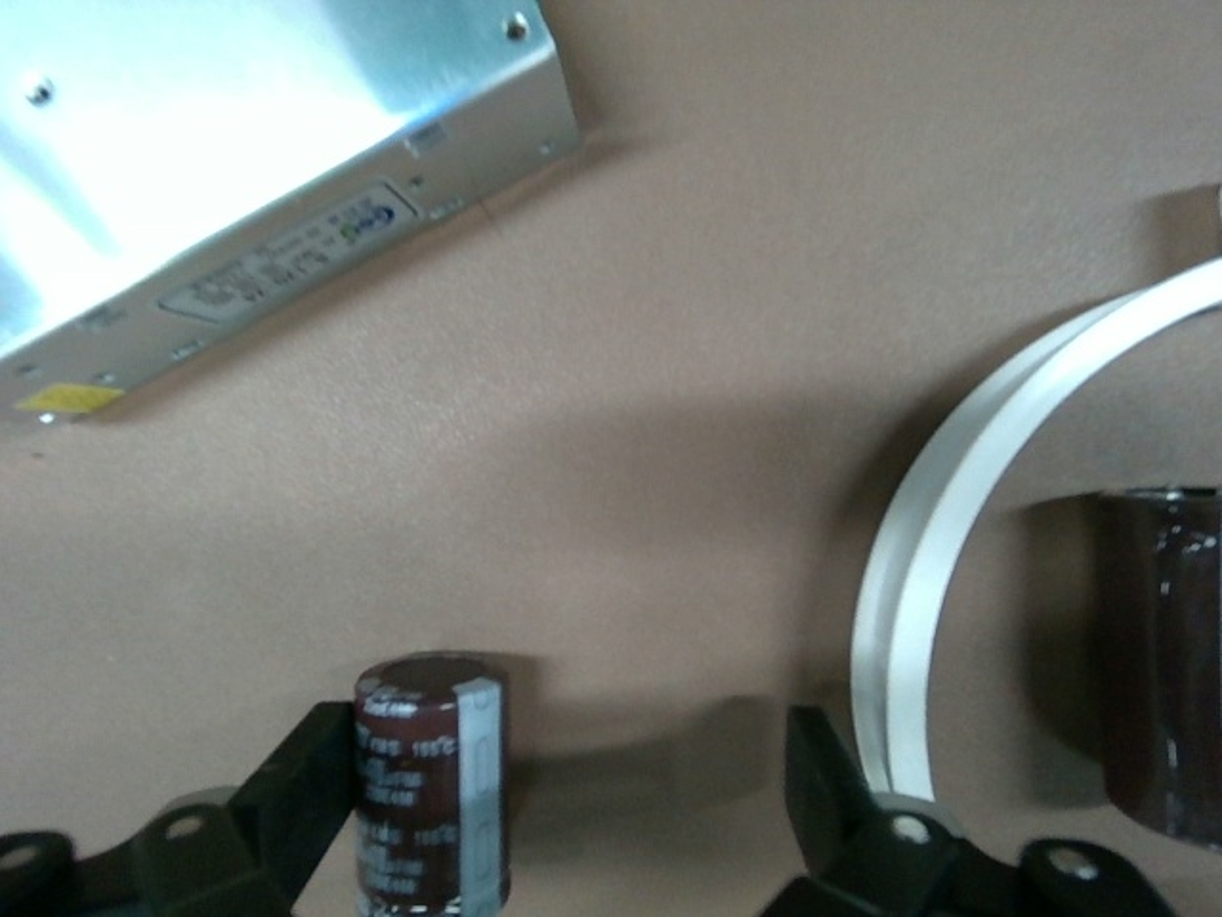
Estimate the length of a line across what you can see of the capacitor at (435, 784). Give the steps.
Real size ≈ 2.7 cm
Edges: (358, 786), (505, 784)
Apparent size = sqrt((505 - 358)^2 + (786 - 784)^2) = 147 px
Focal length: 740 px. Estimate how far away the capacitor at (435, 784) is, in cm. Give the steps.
Distance from the camera = focal length * real size / apparent size = 740 * 2.7 / 147 = 13.6 cm
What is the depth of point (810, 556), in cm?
15.6
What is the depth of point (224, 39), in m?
0.119
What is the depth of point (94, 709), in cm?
16.6
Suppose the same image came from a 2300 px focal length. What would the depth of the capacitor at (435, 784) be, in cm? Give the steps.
Distance from the camera = focal length * real size / apparent size = 2300 * 2.7 / 147 = 42.2 cm
